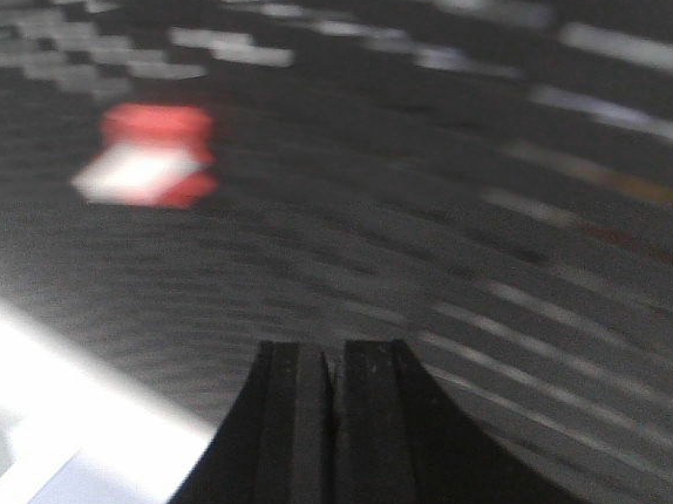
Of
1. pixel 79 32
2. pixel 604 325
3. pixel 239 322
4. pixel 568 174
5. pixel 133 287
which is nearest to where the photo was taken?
pixel 568 174

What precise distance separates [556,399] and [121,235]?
185 millimetres

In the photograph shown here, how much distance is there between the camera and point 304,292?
0.220 meters

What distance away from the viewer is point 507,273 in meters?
0.180

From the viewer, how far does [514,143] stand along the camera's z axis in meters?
0.153

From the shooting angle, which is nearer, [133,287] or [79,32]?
[79,32]

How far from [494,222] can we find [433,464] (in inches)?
4.34

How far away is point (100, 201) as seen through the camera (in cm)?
24.4

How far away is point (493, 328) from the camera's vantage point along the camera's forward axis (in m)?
0.195

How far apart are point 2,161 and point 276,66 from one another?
0.161 metres

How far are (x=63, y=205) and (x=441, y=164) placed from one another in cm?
18.0

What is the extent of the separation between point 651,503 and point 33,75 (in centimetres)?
27.7

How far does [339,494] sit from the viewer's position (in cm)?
6.8

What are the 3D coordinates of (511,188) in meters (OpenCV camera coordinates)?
(0.049, -0.018, 0.161)

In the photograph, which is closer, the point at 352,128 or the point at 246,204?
the point at 352,128

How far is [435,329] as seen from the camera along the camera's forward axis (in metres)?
0.206

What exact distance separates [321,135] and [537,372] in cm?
10.7

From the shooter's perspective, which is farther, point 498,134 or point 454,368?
point 454,368

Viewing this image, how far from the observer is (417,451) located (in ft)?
0.245

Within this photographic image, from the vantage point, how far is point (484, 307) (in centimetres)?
19.2

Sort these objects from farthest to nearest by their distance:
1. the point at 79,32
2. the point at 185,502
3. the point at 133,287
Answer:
the point at 133,287 → the point at 79,32 → the point at 185,502

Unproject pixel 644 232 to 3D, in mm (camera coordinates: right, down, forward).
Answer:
(80, -5, 154)

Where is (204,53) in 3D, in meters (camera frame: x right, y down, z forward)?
(-0.040, -0.061, 0.175)
